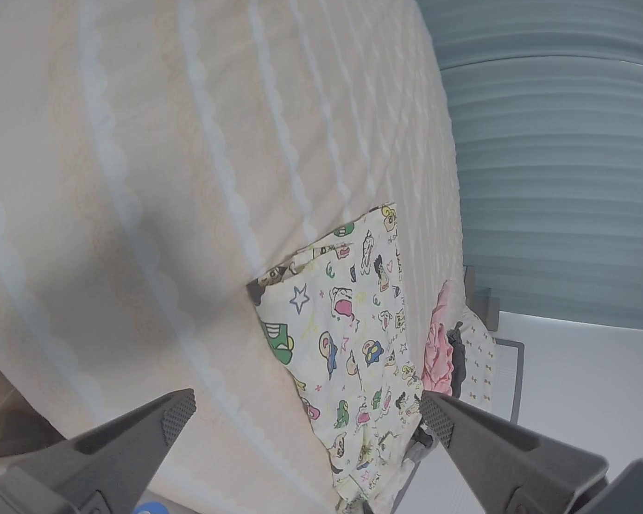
Operator: What's the range from the camera to pixel (445, 86) in inches?
Robot: The depth is 42.5 inches.
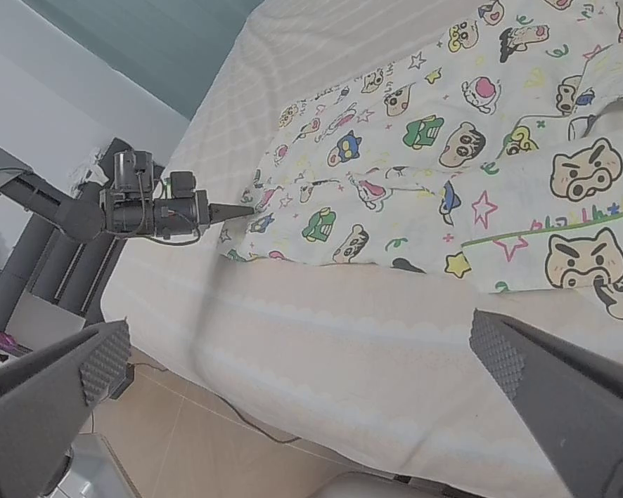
Operator: What's the range from the camera to pixel (93, 178) in inches?
Robot: The depth is 85.8 inches.
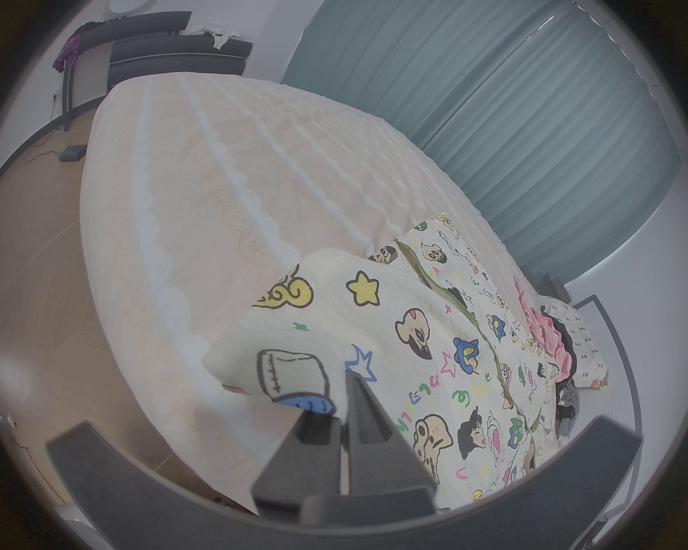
Operator: What's the range from the camera to pixel (290, 206) in inches?
Robot: The depth is 6.1 inches.
